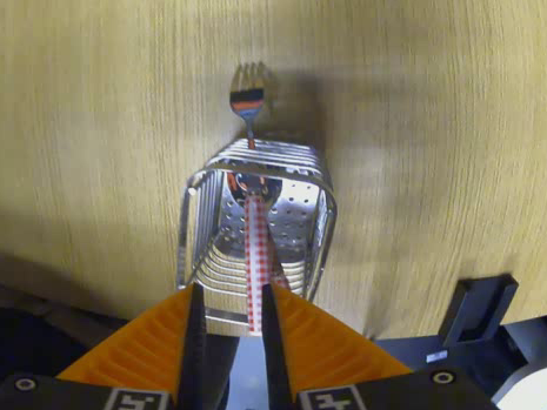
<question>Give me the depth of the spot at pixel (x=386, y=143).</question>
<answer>About 25.6 cm.</answer>
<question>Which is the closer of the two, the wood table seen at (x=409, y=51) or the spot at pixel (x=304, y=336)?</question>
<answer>The spot at pixel (x=304, y=336) is closer to the camera.</answer>
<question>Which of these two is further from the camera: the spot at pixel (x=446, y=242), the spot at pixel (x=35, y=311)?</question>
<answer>I think the spot at pixel (x=35, y=311).</answer>
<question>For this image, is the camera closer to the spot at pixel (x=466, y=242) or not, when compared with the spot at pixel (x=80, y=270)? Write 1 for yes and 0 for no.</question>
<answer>1</answer>
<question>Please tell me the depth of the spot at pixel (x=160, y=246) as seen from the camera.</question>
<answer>31.1 cm from the camera.</answer>
